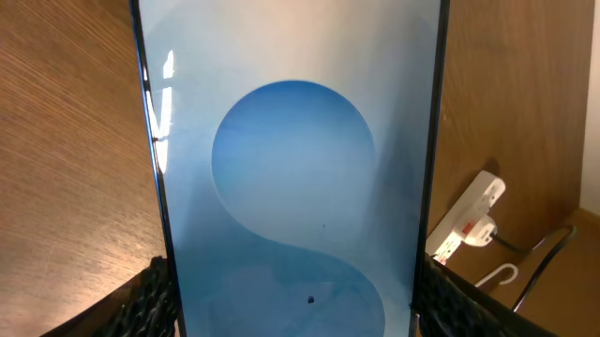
Q1. Distance, pixel x=330, y=178 to pixel x=472, y=109?
1: 22.7 centimetres
2: 37.2 centimetres
A1. 2: 37.2 centimetres

Q2. Please give distance of pixel x=183, y=155 from pixel x=14, y=125.
1: 18.1 centimetres
2: 9.9 centimetres
A2. 1: 18.1 centimetres

Q3. Estimate, in the real 3D scene, the distance from pixel x=394, y=153 to pixel x=202, y=126.
1: 9.7 centimetres
2: 32.2 centimetres
3: 17.6 centimetres
4: 5.3 centimetres
A3. 4: 5.3 centimetres

Q4. Is pixel x=65, y=109 nearer to the camera than pixel x=472, y=109, or the other way round?
1: pixel x=472, y=109
2: pixel x=65, y=109
A4. 2: pixel x=65, y=109

Q5. I want the depth gap: how far behind pixel x=183, y=155 is pixel x=14, y=125?
1: 10.4 centimetres
2: 5.1 centimetres
3: 2.5 centimetres
A5. 1: 10.4 centimetres

